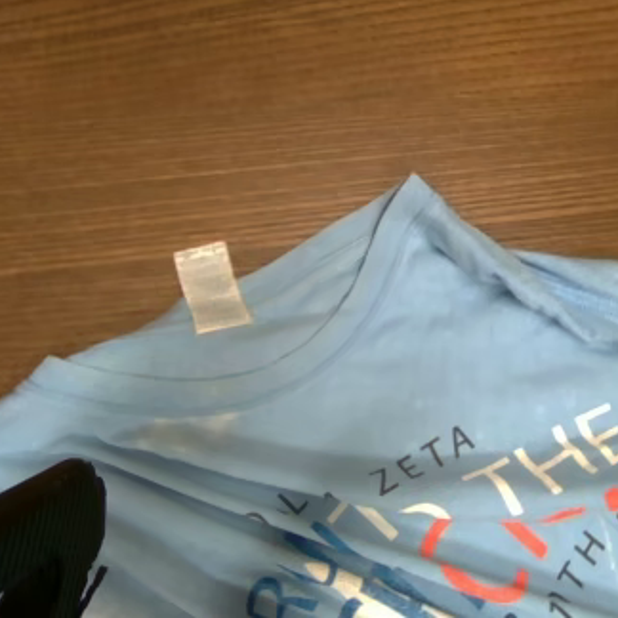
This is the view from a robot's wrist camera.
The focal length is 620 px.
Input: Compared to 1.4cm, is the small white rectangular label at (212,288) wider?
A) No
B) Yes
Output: B
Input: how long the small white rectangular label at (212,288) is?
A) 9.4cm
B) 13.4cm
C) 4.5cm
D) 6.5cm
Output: C
